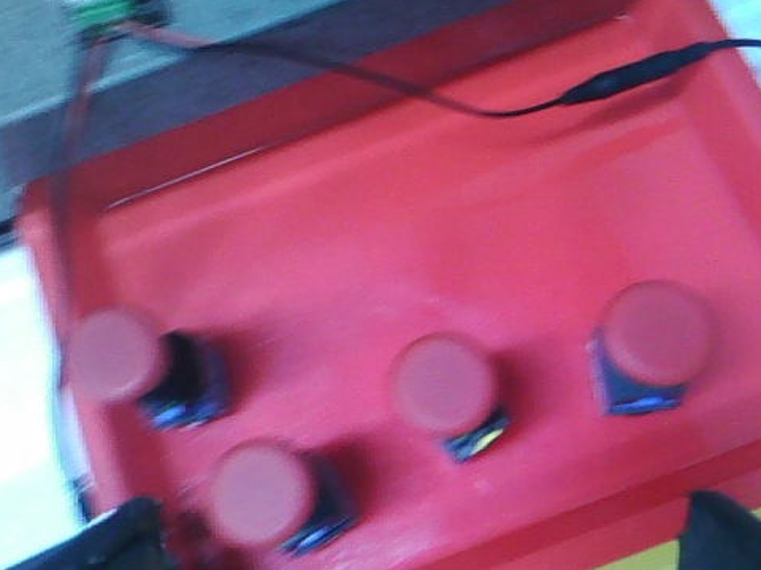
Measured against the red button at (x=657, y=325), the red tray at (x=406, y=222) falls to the left in the image.
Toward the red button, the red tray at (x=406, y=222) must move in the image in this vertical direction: down.
